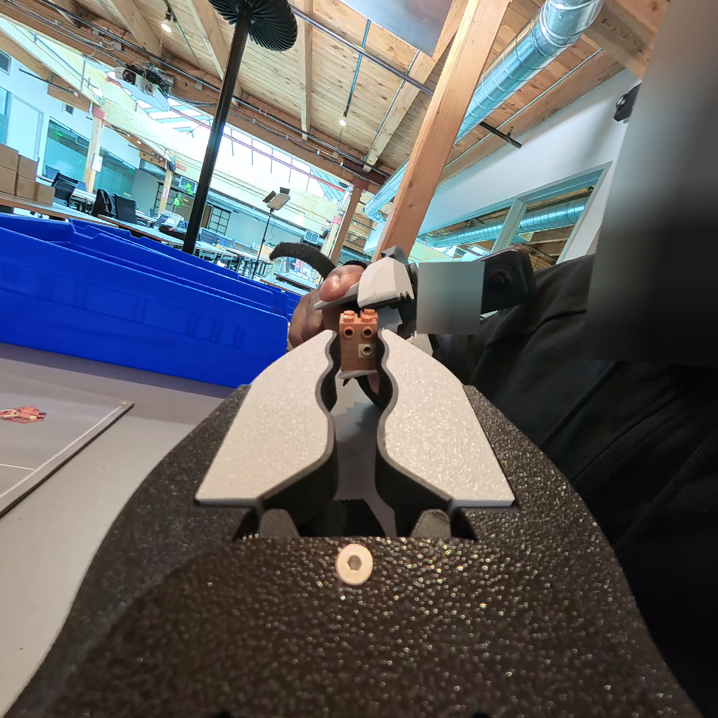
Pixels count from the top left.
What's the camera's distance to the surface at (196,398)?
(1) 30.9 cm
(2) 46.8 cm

(1)

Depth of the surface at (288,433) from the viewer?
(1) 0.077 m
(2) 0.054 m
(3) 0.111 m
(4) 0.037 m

(1)

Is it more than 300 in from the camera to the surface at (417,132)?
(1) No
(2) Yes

(1)

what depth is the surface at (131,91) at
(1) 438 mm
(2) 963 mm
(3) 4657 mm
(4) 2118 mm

(3)

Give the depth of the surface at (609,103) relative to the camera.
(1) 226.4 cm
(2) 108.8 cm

(1)

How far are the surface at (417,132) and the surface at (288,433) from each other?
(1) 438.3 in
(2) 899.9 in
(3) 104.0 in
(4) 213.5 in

(4)

